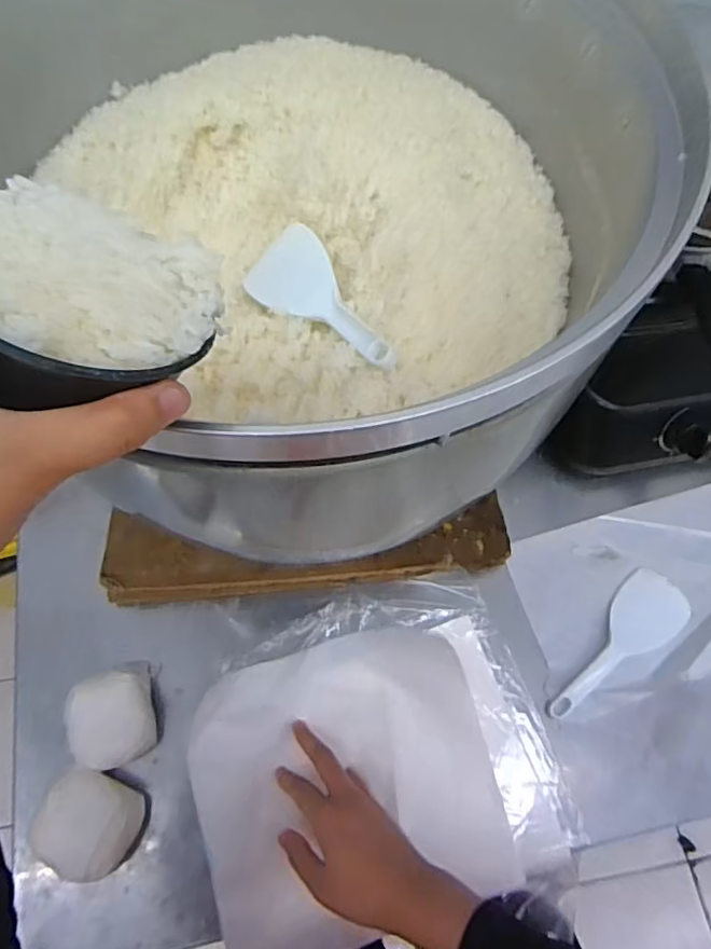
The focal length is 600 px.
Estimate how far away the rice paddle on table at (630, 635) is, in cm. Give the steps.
Opposite edges: (667, 578), (555, 719)
Physical size ≈ 18.1 cm
Size in the image = √((667 - 555)² + (719 - 578)²) = 180 px
Depth = focal length · physical size / size in the image = 600 · 18.1 / 180 = 60.3 cm
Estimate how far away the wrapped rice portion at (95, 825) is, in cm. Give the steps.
Opposite edges: (114, 777), (61, 878)
Physical size ≈ 9.8 cm
Size in the image = √((114 - 61)² + (878 - 777)²) = 114 px
Depth = focal length · physical size / size in the image = 600 · 9.8 / 114 = 51.6 cm
